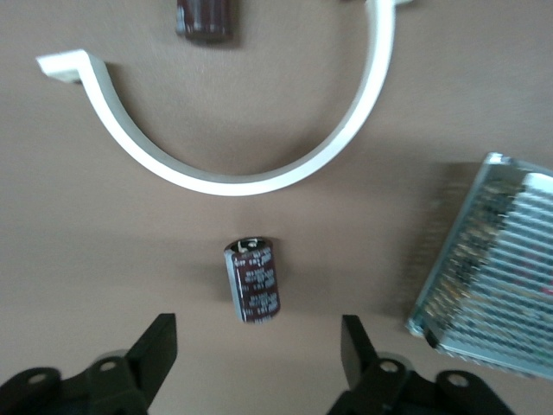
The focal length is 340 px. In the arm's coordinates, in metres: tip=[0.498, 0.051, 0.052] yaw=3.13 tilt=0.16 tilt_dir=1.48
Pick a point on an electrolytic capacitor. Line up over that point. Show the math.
Electrolytic capacitor: at (252, 278)
Spot straight below the gripper: (262, 298)
Error right in the image ≈ -0.005 m
Error up in the image ≈ 0.013 m
Image right, in the arm's axes = (cos(yaw), sin(yaw)) = (cos(3.13), sin(3.13)) = (-1.000, 0.012)
Image up, in the arm's axes = (-sin(yaw), cos(yaw)) = (-0.012, -1.000)
Move = error right × image right + error up × image up = -0.005 × (-1.000, 0.012) + 0.013 × (-0.012, -1.000) = (0.005, -0.013) m
New position = tip + move = (0.498, 0.051) + (0.005, -0.013) = (0.503, 0.038) m
Distance to move = √(0.005² + (-0.013)²) = 0.014 m
Already lined up (within 0.02 m)? 0.014 < 0.02, so yes
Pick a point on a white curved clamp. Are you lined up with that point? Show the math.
White curved clamp: at (233, 185)
Spot straight below the gripper: (262, 298)
Error right in the image ≈ -0.014 m
Error up in the image ≈ 0.069 m
Image right, in the arm's axes = (cos(yaw), sin(yaw)) = (cos(3.13), sin(3.13)) = (-1.000, 0.012)
Image up, in the arm's axes = (-sin(yaw), cos(yaw)) = (-0.012, -1.000)
Move = error right × image right + error up × image up = -0.014 × (-1.000, 0.012) + 0.069 × (-0.012, -1.000) = (0.013, -0.069) m
New position = tip + move = (0.498, 0.051) + (0.013, -0.069) = (0.511, -0.018) m
Distance to move = √(0.013² + (-0.069)²) = 0.070 m
Lined up (within 0.02 m)? 0.070 ≥ 0.02, so no
